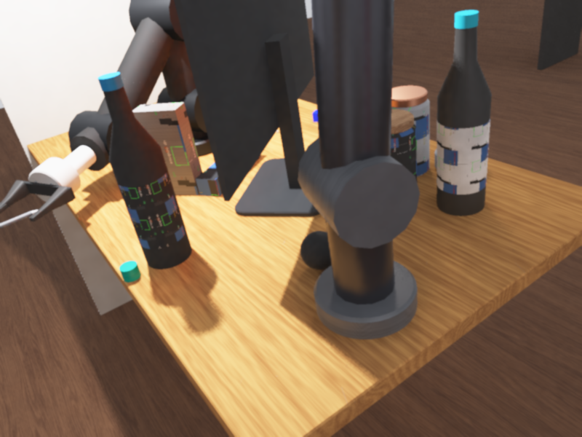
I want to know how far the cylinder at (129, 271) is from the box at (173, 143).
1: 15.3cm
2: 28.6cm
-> 2
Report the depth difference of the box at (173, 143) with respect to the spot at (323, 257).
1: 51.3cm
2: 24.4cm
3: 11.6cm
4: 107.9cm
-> 2
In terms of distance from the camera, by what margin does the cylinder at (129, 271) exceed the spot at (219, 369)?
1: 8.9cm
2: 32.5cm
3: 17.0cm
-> 3
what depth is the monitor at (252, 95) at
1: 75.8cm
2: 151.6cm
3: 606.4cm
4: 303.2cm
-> 1
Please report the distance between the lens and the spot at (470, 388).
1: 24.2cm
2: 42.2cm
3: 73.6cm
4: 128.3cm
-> 4
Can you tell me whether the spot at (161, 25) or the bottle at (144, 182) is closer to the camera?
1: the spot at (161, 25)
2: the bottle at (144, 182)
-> 2
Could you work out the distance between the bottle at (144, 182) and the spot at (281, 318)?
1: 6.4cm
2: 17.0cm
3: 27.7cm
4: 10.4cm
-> 3
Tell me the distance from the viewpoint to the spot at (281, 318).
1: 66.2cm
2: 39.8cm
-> 1
